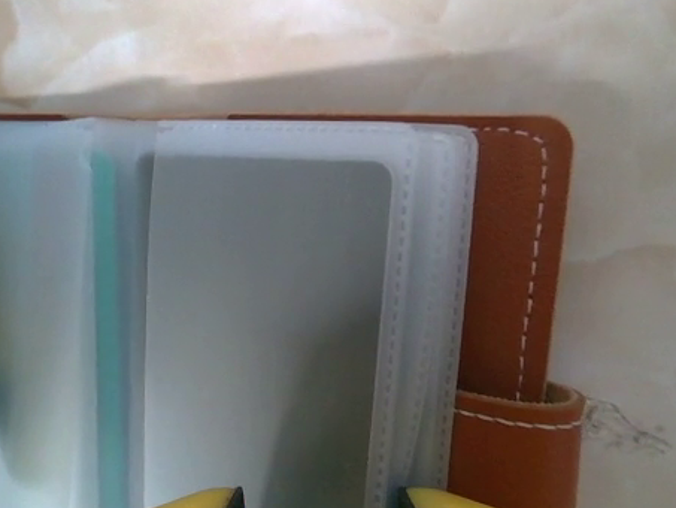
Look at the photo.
Can you see whether point (536,445) or point (36,314) is farther from the camera?
Answer:
Point (36,314), I'd say.
What's the z-distance of the credit cards near (266,378) from the camera?
Answer:
I'd say 10 centimetres.
depth of point (23,172)
Answer:
That's 12 centimetres.
what is distance of point (411,384) to the camera
Answer:
Maybe 9 centimetres.
